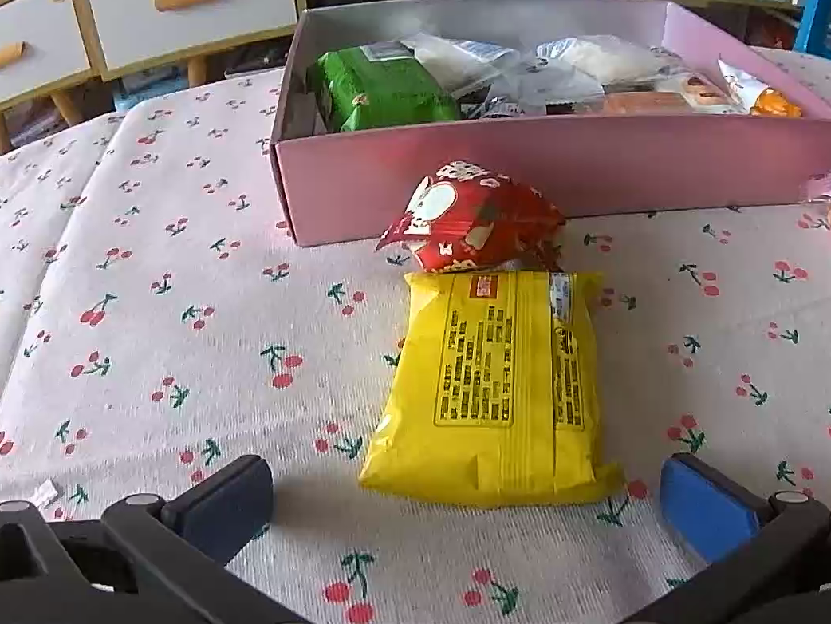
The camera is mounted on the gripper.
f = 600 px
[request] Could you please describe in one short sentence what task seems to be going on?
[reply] The gripper seems to be about to pick up a yellow packet, perhaps to place it in the box.
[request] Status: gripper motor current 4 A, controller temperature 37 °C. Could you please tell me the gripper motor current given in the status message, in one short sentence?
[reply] The gripper motor current is 4 A.
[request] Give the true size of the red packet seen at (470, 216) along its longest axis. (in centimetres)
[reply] 5.2
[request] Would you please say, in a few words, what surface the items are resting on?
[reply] A cloth with a cherry print.
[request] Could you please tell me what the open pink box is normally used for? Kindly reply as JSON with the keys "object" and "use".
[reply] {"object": "open pink box", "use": "holding and storing small items"}
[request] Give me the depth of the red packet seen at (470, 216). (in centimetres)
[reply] 16.2
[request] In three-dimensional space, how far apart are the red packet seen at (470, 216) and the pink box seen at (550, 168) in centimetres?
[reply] 6.5
